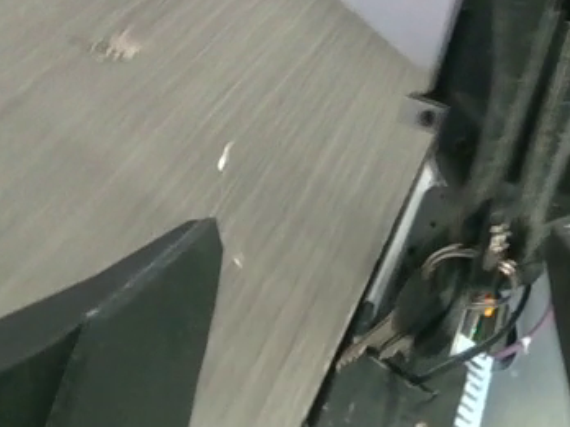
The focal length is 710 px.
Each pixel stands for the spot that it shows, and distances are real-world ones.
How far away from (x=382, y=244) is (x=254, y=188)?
12.3cm

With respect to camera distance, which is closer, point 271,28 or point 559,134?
point 559,134

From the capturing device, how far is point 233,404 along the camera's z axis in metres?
0.47

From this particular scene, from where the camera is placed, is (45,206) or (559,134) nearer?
(559,134)

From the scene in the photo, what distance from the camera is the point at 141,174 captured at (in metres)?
0.53

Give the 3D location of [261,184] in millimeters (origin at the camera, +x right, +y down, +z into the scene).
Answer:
(-17, -24, 575)

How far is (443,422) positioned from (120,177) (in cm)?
30.0

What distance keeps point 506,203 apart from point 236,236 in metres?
0.39

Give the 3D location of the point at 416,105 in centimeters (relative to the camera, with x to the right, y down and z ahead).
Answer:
(4.7, -3.8, 24.6)

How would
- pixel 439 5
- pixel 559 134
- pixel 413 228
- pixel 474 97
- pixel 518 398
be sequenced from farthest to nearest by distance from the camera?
pixel 439 5, pixel 413 228, pixel 518 398, pixel 474 97, pixel 559 134

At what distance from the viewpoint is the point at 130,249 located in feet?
1.62

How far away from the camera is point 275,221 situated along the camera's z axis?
1.850 ft

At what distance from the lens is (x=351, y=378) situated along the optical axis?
526mm

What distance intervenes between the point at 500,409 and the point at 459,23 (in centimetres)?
43.4

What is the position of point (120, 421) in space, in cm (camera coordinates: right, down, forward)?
(-2.2, 2.8, 10.3)

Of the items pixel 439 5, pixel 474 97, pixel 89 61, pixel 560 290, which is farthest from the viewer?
pixel 439 5

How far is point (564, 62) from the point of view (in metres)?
0.18

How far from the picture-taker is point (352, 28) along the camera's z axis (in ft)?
2.42

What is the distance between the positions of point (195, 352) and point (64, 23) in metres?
0.47

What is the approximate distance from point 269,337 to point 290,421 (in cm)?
5.8

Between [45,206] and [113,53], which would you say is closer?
[45,206]

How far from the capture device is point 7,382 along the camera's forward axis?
0.245 feet

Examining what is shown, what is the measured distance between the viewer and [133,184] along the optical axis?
51.8 cm
